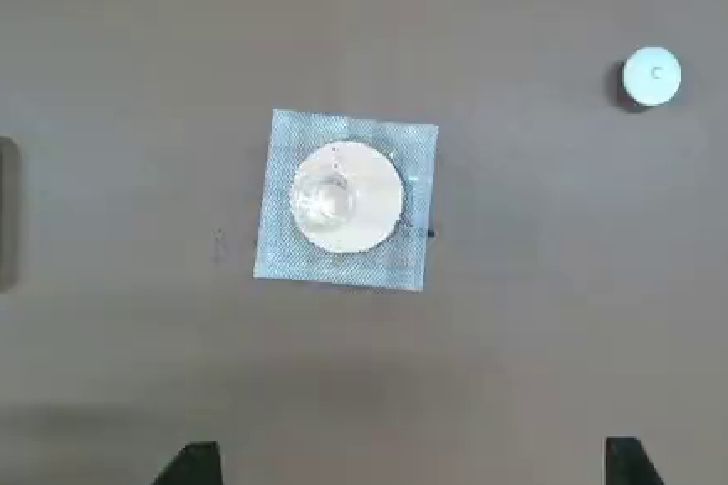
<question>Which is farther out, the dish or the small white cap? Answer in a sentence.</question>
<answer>Of the dish and the small white cap, the one sitting further away is the small white cap.</answer>
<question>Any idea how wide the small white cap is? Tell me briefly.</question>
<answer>Width-wise, the small white cap comes in at 55 mm.</answer>
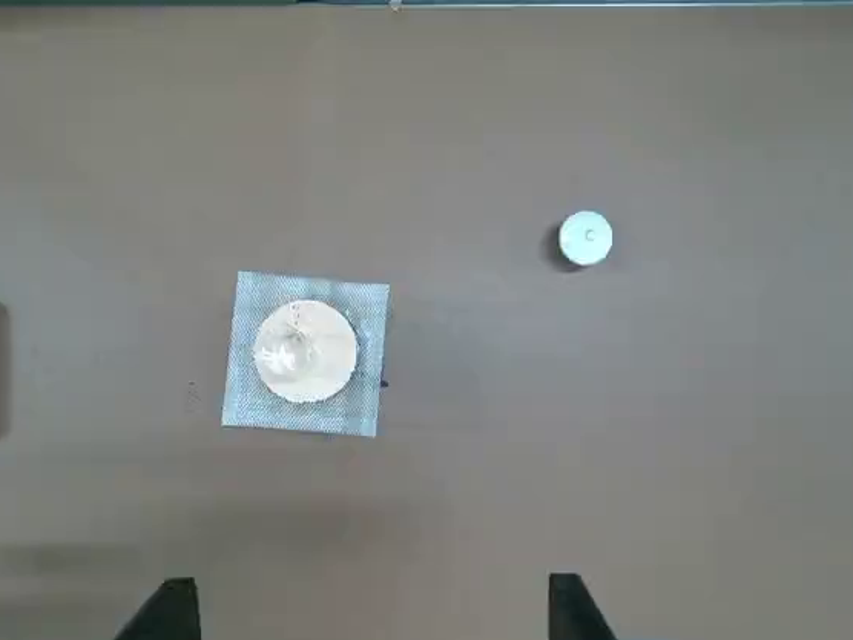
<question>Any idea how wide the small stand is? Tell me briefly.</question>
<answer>Width-wise, the small stand comes in at 83 mm.</answer>
